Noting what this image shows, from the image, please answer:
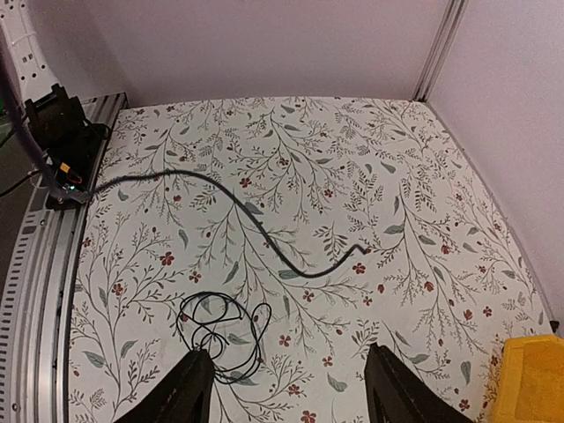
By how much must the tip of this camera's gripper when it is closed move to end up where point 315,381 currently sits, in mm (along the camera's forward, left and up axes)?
(199, -35, -136)

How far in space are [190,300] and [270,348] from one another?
109 mm

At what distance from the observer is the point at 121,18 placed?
17.47 inches

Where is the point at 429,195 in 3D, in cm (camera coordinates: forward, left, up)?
(47.2, -25.0, 2.5)

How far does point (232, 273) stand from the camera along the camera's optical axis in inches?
14.23

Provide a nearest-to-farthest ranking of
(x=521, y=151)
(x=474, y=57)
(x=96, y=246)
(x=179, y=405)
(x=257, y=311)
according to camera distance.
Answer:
(x=179, y=405) → (x=257, y=311) → (x=96, y=246) → (x=521, y=151) → (x=474, y=57)

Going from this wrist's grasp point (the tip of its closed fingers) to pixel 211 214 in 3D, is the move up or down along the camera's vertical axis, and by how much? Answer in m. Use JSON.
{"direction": "up", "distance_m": 0.046}

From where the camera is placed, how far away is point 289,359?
305mm

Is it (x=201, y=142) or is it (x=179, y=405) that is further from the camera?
(x=201, y=142)

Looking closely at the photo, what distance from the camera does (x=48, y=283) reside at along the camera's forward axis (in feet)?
1.036

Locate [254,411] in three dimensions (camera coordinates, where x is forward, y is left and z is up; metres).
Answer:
(0.267, 0.030, -0.213)

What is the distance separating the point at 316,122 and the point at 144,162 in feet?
1.049

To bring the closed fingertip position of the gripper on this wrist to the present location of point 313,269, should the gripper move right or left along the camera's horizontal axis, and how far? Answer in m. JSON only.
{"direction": "right", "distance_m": 0.037}

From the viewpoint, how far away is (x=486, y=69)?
0.475 metres

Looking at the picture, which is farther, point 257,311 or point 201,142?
point 201,142

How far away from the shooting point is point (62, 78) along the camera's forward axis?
1.665 feet

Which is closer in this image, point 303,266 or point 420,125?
point 303,266

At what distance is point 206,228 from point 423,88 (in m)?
0.643

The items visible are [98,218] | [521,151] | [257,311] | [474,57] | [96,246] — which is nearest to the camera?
[257,311]

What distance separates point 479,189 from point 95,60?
32.60 inches

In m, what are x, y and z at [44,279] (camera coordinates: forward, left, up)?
(0.317, 0.330, -0.097)

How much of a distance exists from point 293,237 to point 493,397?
0.360m

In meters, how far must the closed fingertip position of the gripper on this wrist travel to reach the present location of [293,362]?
0.241

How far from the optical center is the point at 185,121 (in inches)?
20.73

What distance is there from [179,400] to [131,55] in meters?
0.649

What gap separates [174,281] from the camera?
347 millimetres

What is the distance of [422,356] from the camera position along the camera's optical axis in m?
0.313
